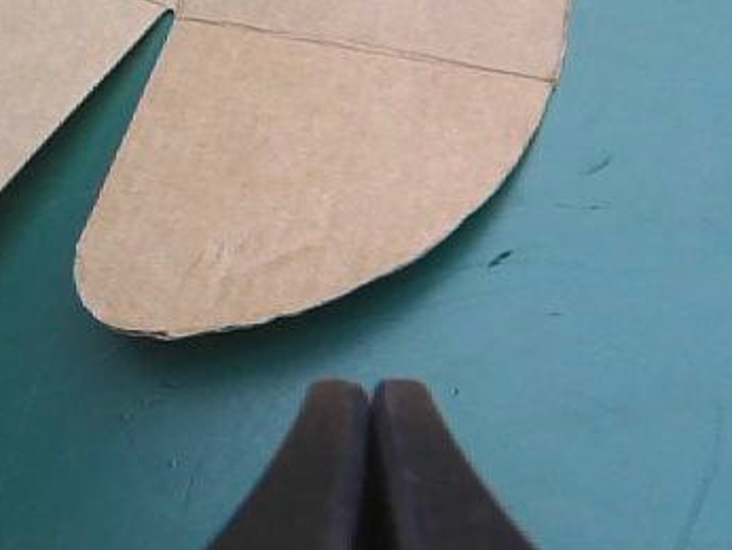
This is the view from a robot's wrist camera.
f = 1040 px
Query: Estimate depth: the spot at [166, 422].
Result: The spot at [166, 422] appears at a camera distance of 9.1 inches.
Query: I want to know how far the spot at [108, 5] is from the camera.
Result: The spot at [108, 5] lies at roughly 10.4 inches from the camera.
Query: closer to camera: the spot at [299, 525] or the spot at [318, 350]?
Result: From the camera's viewpoint, the closer of the spot at [299, 525] and the spot at [318, 350] is the spot at [299, 525].
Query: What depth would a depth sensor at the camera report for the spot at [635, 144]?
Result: Measured from the camera, the spot at [635, 144] is 9.7 inches away.
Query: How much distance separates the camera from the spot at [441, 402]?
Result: The distance between the lens and the spot at [441, 402] is 9.0 inches.
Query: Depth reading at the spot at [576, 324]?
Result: The spot at [576, 324] appears at a camera distance of 9.2 inches.
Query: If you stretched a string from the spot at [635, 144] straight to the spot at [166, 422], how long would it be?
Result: A straight line from the spot at [635, 144] to the spot at [166, 422] would be 4.9 inches long.
